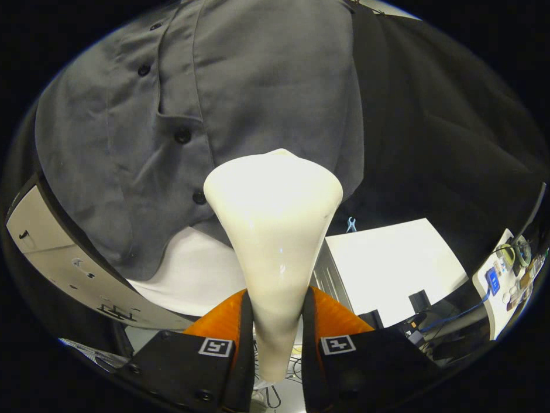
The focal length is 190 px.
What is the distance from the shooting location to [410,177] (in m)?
0.852

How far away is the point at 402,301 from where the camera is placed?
1.459ft

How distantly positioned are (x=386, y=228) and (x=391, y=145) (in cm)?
54.4

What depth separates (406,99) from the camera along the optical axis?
2.080 ft

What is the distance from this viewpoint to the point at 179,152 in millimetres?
191

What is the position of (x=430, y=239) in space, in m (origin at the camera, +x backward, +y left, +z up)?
(-0.650, -0.742, -0.175)

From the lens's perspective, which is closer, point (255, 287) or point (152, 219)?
point (255, 287)

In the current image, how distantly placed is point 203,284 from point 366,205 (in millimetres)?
1178

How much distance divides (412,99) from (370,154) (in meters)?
0.488

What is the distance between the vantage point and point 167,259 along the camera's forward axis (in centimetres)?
24.7

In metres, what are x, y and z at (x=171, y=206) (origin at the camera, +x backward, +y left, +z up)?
(-0.214, 0.131, 0.001)

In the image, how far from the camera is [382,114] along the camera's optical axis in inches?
31.22

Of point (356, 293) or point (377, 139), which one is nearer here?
point (356, 293)

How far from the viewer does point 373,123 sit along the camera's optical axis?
85.4cm

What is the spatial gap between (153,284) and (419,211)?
1.278m

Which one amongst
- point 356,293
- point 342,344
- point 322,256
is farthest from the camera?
point 322,256

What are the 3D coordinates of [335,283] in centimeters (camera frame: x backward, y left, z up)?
(-59.8, -21.6, -31.8)

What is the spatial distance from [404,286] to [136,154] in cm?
81.3

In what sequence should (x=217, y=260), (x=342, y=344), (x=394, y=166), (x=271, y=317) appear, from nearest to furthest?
(x=342, y=344) → (x=271, y=317) → (x=217, y=260) → (x=394, y=166)

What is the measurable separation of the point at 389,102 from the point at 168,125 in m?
1.076

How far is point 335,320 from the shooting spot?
0.296ft

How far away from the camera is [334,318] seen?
0.092 m
